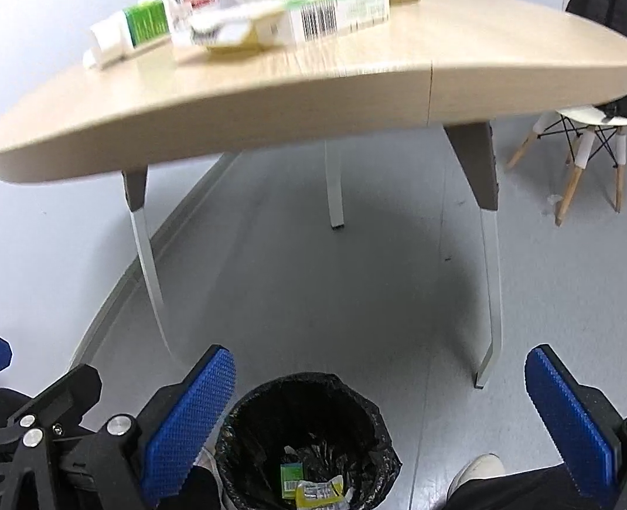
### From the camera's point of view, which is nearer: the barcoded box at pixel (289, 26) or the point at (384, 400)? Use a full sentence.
Checking the barcoded box at pixel (289, 26) against the point at (384, 400), the one with less depth is the barcoded box at pixel (289, 26).

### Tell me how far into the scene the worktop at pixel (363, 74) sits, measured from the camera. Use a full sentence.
The camera's distance to the worktop at pixel (363, 74) comes out to 10.3 centimeters.

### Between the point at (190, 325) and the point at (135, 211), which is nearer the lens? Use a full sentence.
Between the point at (135, 211) and the point at (190, 325), the lens is nearest to the point at (135, 211).

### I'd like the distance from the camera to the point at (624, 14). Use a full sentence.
The image puts the point at (624, 14) at a depth of 53.4 centimeters.

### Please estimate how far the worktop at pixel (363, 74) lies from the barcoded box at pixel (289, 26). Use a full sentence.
A string stretched from the worktop at pixel (363, 74) to the barcoded box at pixel (289, 26) would measure 5.3 centimeters.

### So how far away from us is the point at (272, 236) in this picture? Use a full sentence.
Measured from the camera, the point at (272, 236) is 118.0 centimeters away.

